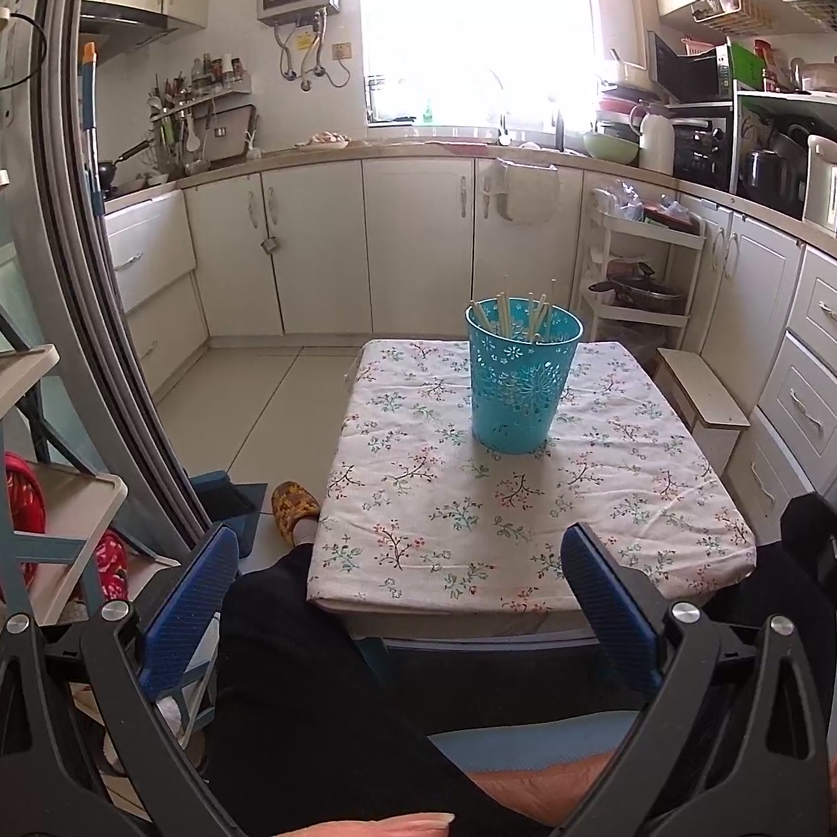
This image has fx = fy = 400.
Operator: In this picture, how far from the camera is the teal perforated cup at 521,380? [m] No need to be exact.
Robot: 0.41 meters.
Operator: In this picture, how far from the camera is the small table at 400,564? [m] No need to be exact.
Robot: 0.36 meters.
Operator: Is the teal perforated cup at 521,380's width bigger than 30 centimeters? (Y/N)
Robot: N.
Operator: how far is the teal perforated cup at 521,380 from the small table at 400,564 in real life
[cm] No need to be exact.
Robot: 22 centimeters.
